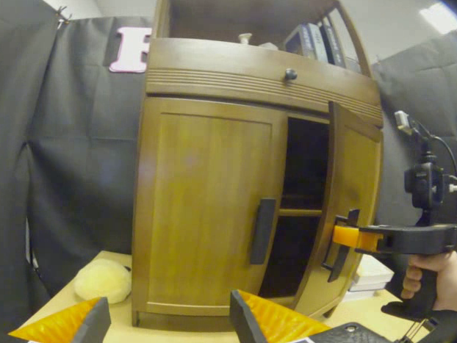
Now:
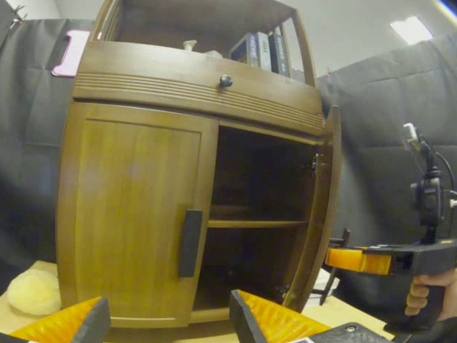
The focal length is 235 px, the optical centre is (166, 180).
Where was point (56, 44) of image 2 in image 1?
[109, 41]
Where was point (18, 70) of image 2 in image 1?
[74, 67]
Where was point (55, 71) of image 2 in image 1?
[113, 67]
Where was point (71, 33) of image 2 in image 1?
[122, 30]
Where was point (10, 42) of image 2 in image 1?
[61, 41]
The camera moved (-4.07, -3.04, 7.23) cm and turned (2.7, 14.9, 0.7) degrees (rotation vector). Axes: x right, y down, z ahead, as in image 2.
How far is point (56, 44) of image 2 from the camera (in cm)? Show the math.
Match in image 1: (109, 41)
Lens distortion: too large to triangulate
Estimated depth ≈ 81.5 cm
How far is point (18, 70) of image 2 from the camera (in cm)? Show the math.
Match in image 1: (74, 67)
Lens distortion: too large to triangulate
Estimated depth ≈ 76.3 cm
